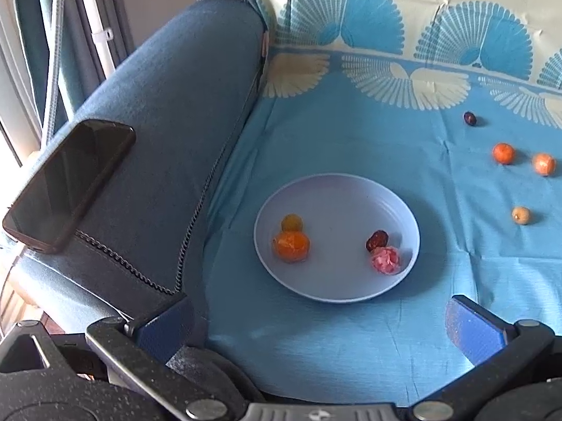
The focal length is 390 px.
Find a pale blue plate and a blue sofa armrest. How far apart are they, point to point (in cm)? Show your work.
Pale blue plate: at (334, 289), depth ~ 42.0 cm
Blue sofa armrest: at (168, 108), depth ~ 43.0 cm
Gap across the image ~ 28.9 cm
Depth gap = 43.0 - 42.0 = 1.0 cm
Straight-line distance = sqrt(gap across the image**2 + depth gap**2) = sqrt(28.9**2 + 1.0**2) = 28.9 cm
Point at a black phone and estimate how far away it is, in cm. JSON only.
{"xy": [70, 183], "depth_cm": 30.3}
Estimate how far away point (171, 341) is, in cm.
11.2
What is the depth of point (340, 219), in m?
0.491
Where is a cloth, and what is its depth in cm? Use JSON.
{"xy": [541, 273], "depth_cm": 43.9}
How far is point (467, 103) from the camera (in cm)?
70.4
